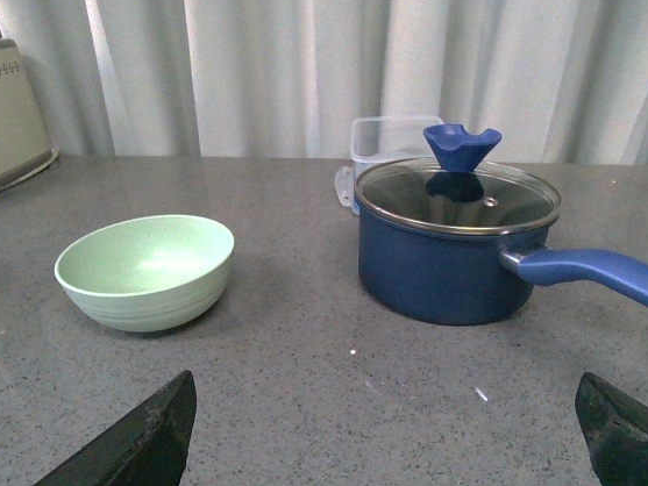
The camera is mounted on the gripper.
**Question:** Estimate how much forward motion is left before the fingertips come level with the green bowl at pixel (143,272). [cm]
**Answer:** 29.5 centimetres.

**Question:** How far ahead along the tool axis is the whole lidded pot at pixel (454,247) from the TCP? [cm]
**Answer:** 22.8 centimetres.

**Question:** Is the whole lidded pot at pixel (454,247) on the left or right of the gripper as seen in the photo?
**Answer:** Right.

